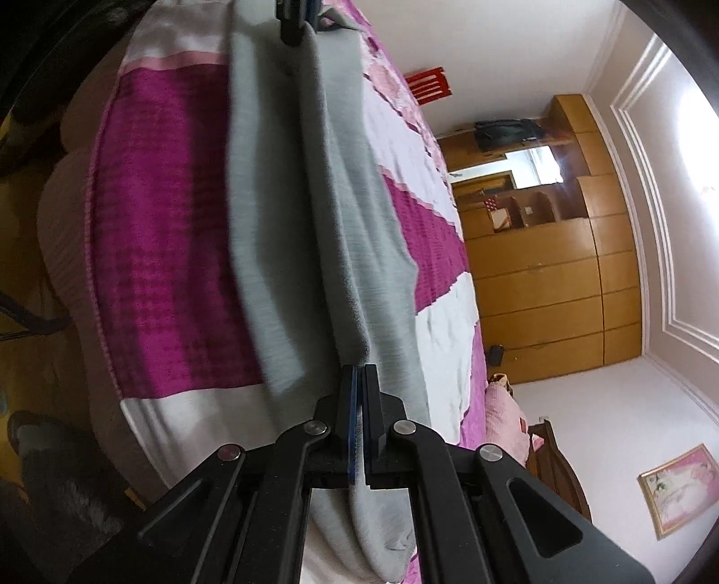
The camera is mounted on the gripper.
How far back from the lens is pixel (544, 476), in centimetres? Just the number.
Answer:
117.6
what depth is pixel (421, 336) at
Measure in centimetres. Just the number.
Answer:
36.8
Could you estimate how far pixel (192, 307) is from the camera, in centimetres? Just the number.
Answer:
11.1
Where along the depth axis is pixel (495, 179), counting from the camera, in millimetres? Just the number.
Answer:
2930
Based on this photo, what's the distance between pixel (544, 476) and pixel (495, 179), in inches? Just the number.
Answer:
126.2
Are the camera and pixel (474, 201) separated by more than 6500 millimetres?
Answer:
no
